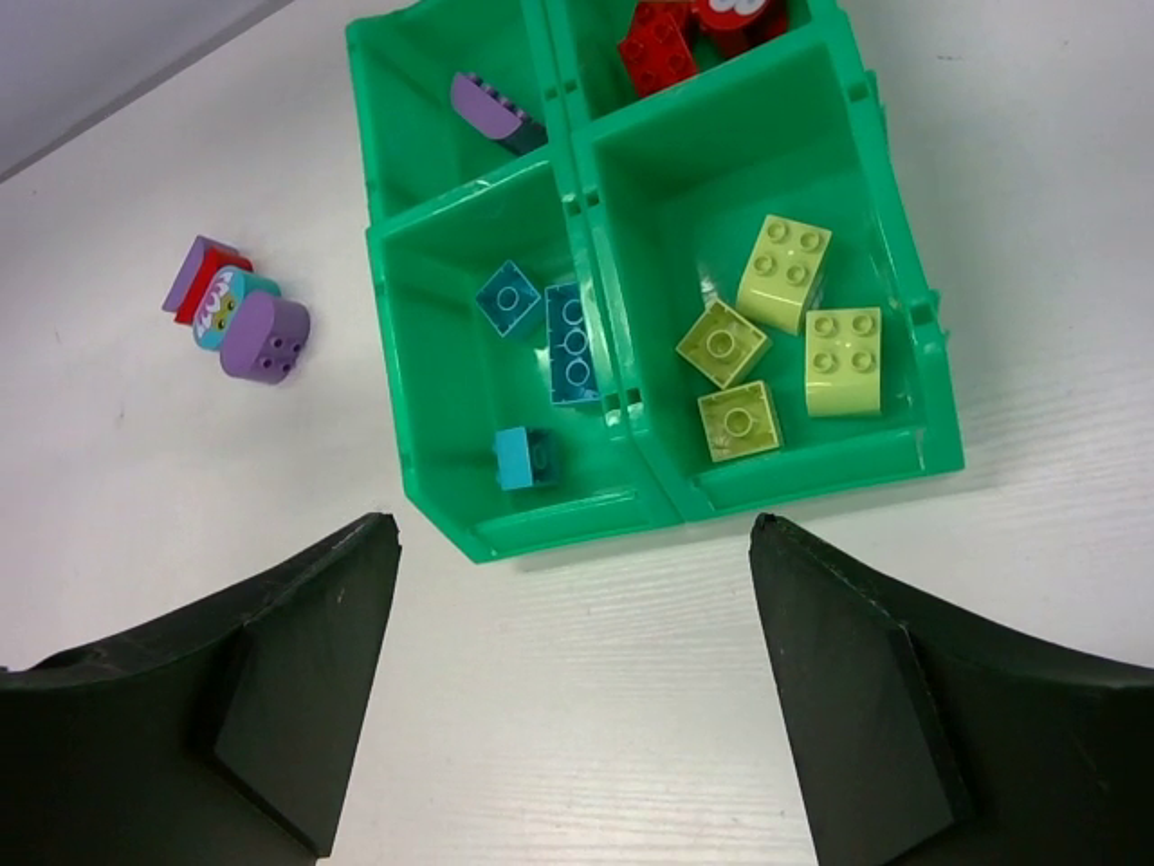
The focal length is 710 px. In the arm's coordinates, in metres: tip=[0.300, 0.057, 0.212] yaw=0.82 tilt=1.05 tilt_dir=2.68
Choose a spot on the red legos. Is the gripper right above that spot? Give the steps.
Red legos: pixel (653, 51)
Spot straight below the gripper: (777, 523)
Error right in the picture ≈ -0.043 m
Error up in the picture ≈ 0.234 m
Picture right, in the arm's axes = (cos(yaw), sin(yaw)) = (cos(0.82), sin(0.82)) = (0.682, 0.731)
Picture up, in the arm's axes = (-sin(yaw), cos(yaw)) = (-0.731, 0.682)
Move = error right × picture right + error up × picture up = -0.043 × (0.682, 0.731) + 0.234 × (-0.731, 0.682) = (-0.200, 0.128) m
Target = tip + move = (0.300, 0.057) + (-0.200, 0.128) = (0.100, 0.185) m
Distance to move = √((-0.200)² + 0.128²) = 0.237 m
Lined up (within 0.02 m)? 0.237 ≥ 0.02, so no
